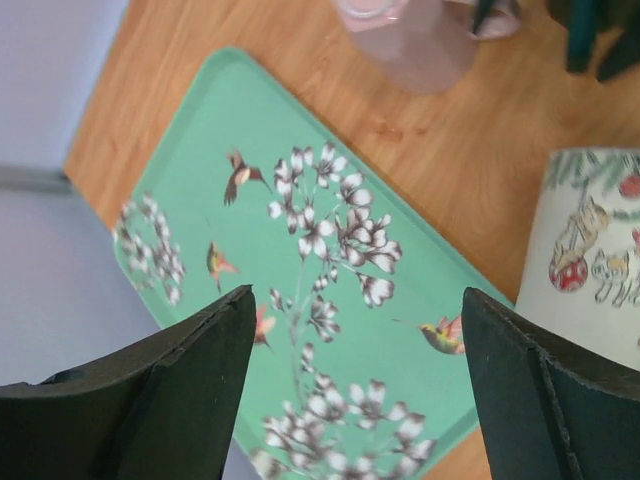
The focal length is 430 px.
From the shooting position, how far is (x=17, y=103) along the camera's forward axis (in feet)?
1.985

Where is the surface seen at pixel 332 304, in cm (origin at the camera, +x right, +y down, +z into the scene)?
(1.3, 6.1, 41.2)

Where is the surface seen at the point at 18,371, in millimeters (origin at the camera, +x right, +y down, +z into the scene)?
(-283, 124, 432)

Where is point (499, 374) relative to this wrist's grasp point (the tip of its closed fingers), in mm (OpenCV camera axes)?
(32, 15, -44)

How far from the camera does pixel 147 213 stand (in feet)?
1.842

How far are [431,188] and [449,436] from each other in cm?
20.8

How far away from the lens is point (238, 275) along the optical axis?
18.81 inches

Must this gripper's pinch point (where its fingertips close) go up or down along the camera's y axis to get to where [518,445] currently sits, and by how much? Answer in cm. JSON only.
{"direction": "down", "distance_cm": 2.7}

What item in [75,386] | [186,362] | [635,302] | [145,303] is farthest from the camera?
[145,303]

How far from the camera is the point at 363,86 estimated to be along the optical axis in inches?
15.70

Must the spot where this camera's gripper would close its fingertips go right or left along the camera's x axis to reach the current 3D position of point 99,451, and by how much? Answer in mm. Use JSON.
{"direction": "left", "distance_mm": 44}

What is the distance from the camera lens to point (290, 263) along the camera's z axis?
17.27 inches

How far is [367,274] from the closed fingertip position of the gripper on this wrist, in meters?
0.246

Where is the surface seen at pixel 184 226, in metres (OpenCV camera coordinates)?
(-0.157, -0.016, 0.524)

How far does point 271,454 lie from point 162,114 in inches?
16.36

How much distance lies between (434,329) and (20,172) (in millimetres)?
626

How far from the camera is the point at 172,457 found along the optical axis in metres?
0.086

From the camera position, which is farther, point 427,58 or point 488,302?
point 427,58

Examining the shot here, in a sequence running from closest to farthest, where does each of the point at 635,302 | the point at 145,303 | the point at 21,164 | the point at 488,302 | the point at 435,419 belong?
1. the point at 488,302
2. the point at 635,302
3. the point at 435,419
4. the point at 145,303
5. the point at 21,164

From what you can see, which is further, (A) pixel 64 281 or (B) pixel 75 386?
(A) pixel 64 281

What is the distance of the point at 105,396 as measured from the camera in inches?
2.54

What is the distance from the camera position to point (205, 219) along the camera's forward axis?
0.505m

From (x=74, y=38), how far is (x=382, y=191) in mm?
488

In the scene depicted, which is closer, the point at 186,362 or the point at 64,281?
the point at 186,362

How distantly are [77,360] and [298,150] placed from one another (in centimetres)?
31.6

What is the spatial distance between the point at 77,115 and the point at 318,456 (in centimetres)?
57.0

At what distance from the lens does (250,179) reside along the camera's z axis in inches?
18.41
